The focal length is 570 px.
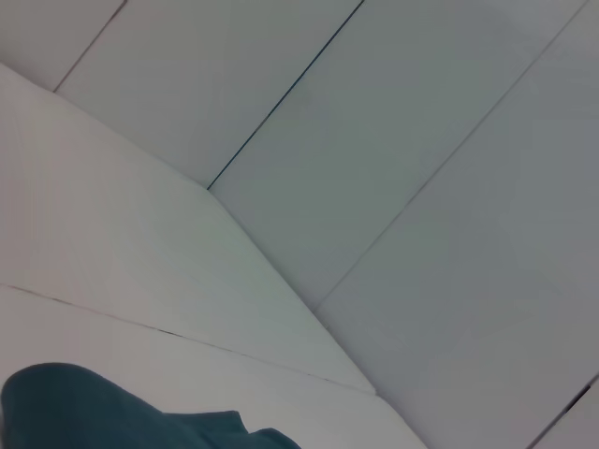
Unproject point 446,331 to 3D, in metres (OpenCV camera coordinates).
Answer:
(0.227, 0.153, 0.848)

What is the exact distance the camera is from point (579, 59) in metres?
0.878

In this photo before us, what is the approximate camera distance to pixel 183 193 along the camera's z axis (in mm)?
1007

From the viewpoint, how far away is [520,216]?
0.849m

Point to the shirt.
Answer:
[85,412]

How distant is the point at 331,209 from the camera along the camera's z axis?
1034mm

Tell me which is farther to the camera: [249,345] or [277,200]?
[277,200]

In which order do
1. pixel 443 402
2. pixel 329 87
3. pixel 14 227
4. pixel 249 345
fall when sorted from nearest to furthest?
pixel 14 227 < pixel 249 345 < pixel 443 402 < pixel 329 87

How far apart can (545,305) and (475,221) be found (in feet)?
0.534

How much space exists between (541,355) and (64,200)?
627mm

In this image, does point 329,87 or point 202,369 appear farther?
point 329,87

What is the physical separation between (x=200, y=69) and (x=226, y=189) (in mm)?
253

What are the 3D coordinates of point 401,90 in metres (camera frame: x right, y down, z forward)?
(0.195, -0.251, 1.036)

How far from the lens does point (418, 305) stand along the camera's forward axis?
0.884 metres

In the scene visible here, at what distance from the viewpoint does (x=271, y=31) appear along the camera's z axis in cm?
107.0

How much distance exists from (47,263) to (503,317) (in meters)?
0.619

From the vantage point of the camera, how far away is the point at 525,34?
937 millimetres

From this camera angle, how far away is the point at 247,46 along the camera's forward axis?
1.058 m
